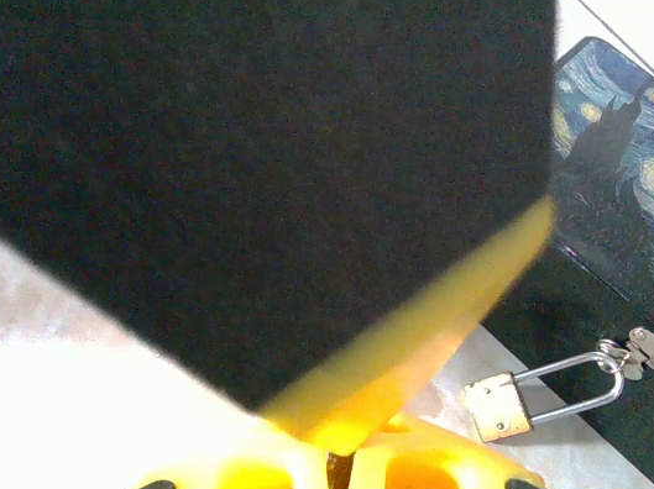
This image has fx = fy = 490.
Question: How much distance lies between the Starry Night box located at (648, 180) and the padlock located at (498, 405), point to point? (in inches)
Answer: 5.5

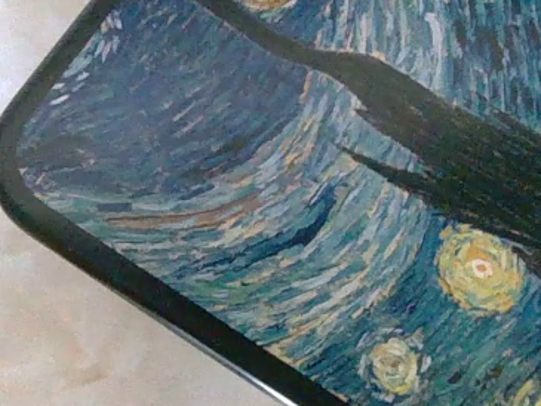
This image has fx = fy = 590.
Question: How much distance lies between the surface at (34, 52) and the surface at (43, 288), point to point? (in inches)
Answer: 2.8

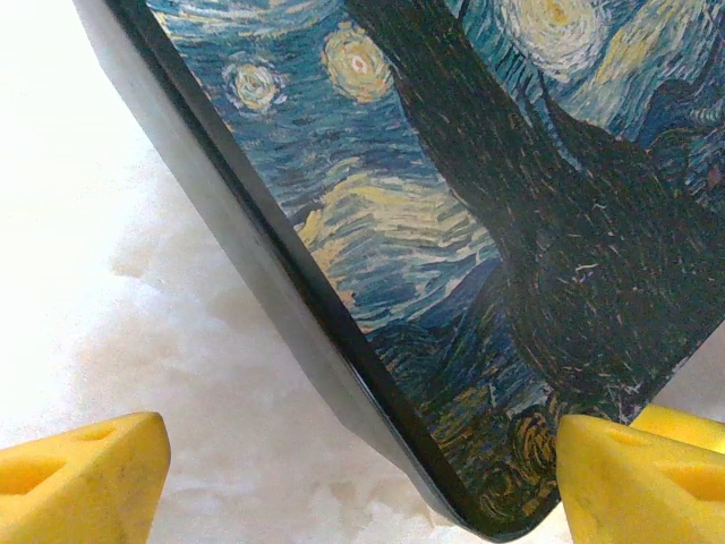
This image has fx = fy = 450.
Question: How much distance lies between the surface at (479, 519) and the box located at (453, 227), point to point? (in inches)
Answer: 2.3

